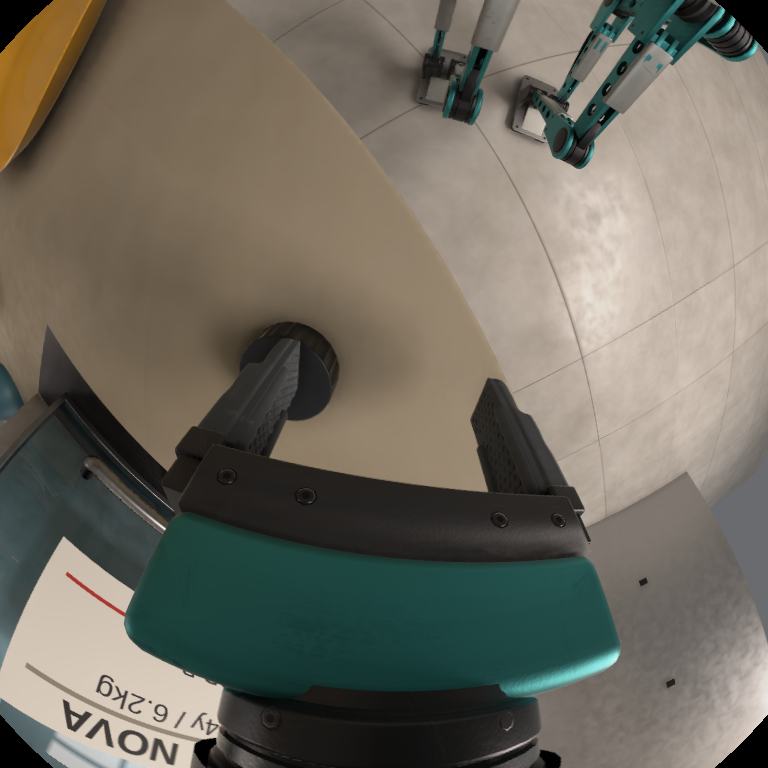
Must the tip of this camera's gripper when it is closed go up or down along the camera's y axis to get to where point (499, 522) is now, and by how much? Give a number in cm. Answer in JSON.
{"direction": "down", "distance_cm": 3.2}

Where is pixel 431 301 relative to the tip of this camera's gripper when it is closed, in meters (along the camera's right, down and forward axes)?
(0.023, -0.045, 0.011)

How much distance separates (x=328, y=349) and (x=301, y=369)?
20 millimetres

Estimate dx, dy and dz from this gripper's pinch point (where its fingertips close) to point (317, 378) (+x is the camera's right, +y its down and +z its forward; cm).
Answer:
(-4.2, -0.2, 1.8)

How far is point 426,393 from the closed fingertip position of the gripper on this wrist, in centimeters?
5.1

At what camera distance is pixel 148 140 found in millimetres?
109

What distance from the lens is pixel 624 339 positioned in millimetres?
911

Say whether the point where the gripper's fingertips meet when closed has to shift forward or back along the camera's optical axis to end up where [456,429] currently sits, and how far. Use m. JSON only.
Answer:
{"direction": "forward", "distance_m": 0.059}

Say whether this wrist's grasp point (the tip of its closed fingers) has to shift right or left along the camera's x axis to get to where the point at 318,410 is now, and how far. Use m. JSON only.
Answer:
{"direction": "left", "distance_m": 0.044}

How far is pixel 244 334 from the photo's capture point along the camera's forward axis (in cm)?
18.4

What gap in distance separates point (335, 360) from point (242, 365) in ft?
0.189

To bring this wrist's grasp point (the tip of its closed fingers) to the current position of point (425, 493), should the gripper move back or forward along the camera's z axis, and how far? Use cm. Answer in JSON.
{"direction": "back", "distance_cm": 8.8}

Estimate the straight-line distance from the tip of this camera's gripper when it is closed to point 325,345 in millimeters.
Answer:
50

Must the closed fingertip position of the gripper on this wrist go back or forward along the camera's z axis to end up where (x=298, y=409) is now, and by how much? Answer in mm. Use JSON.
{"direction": "forward", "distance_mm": 31}

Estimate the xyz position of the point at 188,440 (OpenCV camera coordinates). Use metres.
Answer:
(-0.054, 0.016, 0.072)

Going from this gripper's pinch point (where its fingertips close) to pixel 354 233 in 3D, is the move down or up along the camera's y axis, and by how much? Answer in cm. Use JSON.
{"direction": "up", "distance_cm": 7.9}

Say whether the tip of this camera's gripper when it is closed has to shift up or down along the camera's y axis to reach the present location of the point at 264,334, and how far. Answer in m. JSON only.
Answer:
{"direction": "up", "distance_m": 0.028}

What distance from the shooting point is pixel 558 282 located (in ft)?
2.762

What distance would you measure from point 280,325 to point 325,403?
54mm

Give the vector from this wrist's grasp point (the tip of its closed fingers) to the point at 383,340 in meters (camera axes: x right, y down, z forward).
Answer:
(-0.004, -0.025, 0.027)
